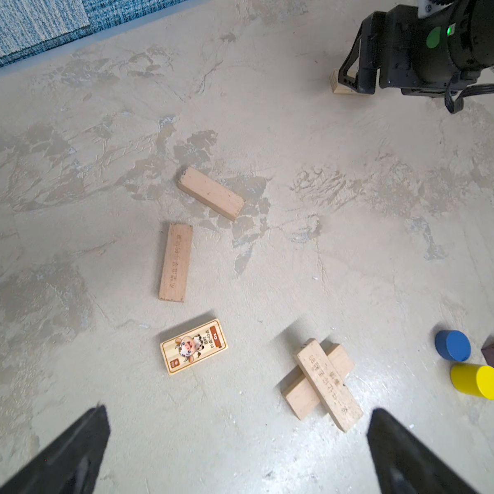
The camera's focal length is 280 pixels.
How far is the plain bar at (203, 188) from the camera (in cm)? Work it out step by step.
Actual size ≈ 8.0 cm
Edges: (179, 173), (241, 211)
Size in pixels = √((241 − 179)² + (211 − 173)²) = 73 px
Distance = focal length × actual size ÷ size in pixels = 280 × 8.0 ÷ 73 = 30.7 cm
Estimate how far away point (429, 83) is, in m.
0.279
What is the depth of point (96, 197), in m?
0.305
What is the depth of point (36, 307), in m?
0.267
